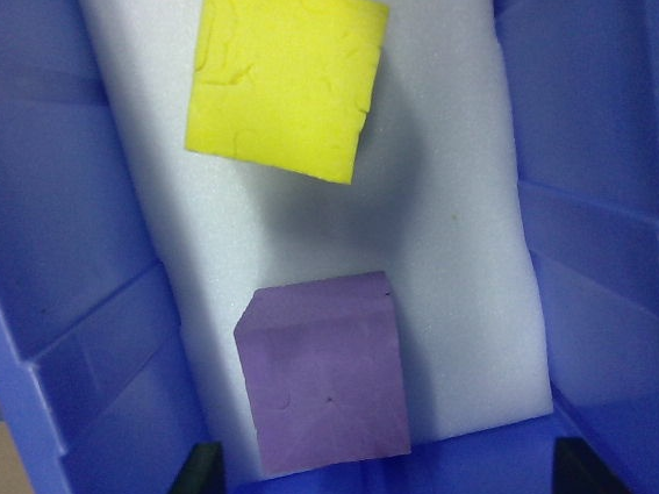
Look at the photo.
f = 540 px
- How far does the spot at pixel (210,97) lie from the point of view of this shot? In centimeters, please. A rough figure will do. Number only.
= 18
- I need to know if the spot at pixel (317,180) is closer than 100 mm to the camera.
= nope
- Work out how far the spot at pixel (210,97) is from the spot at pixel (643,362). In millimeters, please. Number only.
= 164
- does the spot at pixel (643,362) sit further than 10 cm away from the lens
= yep
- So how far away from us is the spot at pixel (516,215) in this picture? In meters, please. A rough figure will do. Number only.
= 0.24
